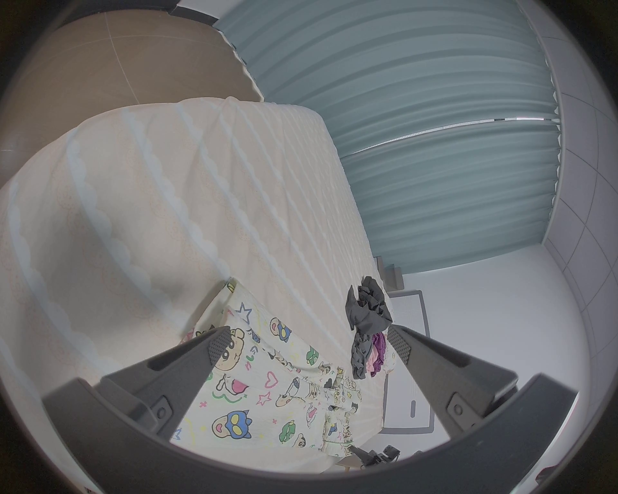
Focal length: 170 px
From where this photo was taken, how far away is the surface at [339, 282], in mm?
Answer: 542 millimeters
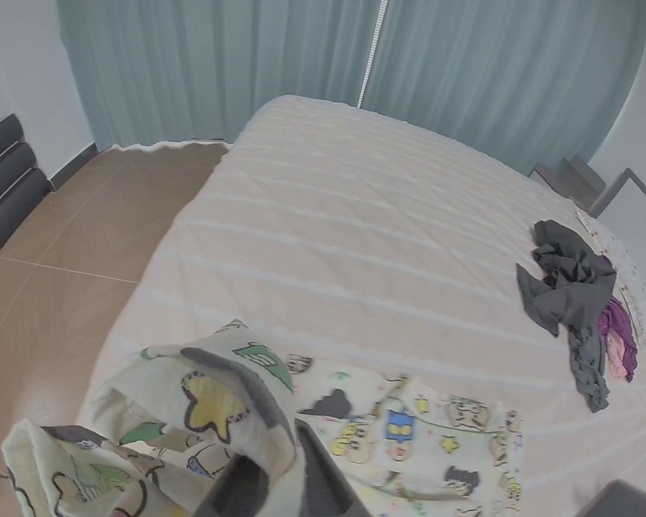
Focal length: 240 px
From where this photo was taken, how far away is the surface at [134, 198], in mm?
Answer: 970 millimeters
